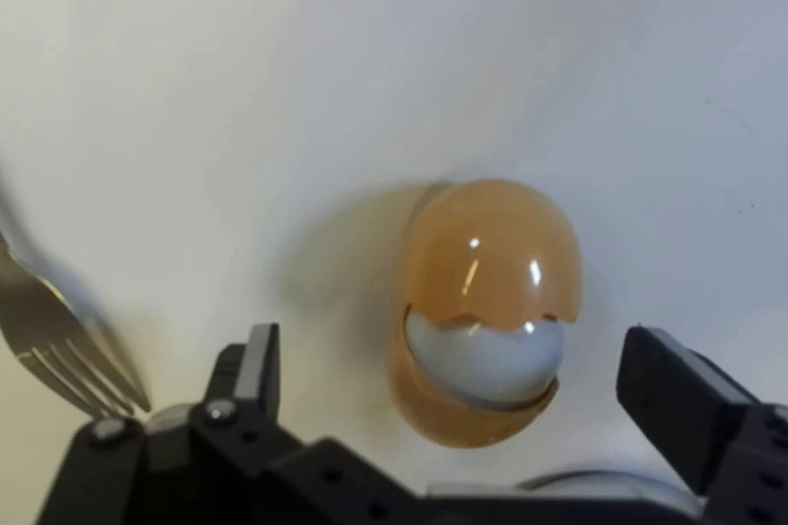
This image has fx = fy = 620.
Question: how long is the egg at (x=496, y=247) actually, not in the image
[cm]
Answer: 6.7

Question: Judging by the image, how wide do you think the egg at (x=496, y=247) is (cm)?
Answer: 3.5

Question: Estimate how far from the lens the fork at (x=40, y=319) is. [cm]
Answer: 18.4

